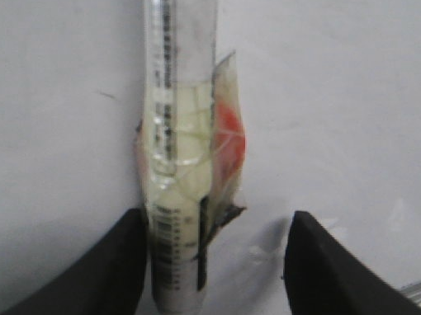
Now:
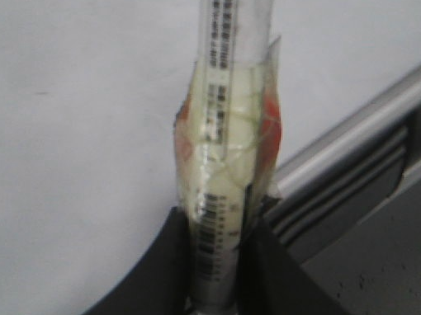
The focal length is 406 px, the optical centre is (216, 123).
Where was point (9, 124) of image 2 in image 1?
[46, 116]
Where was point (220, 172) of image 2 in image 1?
moved
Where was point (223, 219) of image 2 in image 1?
moved
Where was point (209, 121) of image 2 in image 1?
moved
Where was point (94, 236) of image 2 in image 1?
hidden
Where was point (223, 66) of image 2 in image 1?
moved
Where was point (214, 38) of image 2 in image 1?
moved
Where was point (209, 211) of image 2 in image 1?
moved
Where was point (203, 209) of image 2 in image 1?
moved
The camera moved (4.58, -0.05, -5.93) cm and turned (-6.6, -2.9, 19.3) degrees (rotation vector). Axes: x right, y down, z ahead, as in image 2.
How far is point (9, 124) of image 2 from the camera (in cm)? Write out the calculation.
Same point in image 1: (46, 116)
Lens distortion: small
Without the rotation = (46, 116) rotated by (6.6, 2.9, -19.3) degrees = (69, 123)
Parallax in x = 69 - 9 = 60 px
Pixels from centre = 69 - 216 = -147 px
Depth = (focal length × move right - pixels from centre × move ahead) / parallax = (406 × 4.58 - (-147) × (-5.93)) / 60 = (1859.48 - 871.71) / 60 = 987.77 / 60 = 16.5 cm
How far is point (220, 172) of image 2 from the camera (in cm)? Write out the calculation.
Same point in image 1: it moved, so can't triangulate
Estimated depth ≈ 8.9 cm
